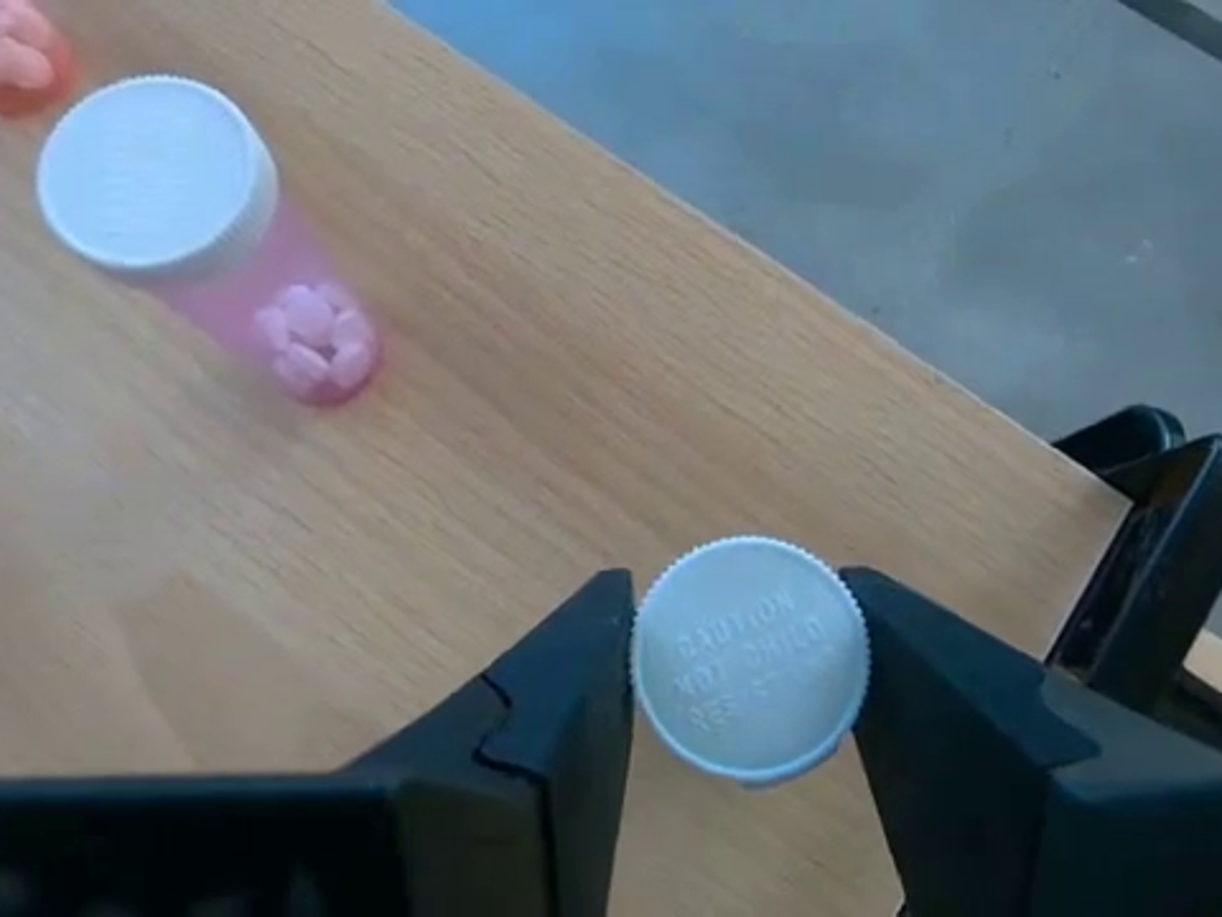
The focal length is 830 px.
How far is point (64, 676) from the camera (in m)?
0.143
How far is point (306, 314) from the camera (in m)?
0.143
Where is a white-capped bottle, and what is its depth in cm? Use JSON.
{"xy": [749, 655], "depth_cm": 9.1}
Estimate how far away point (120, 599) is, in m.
0.147
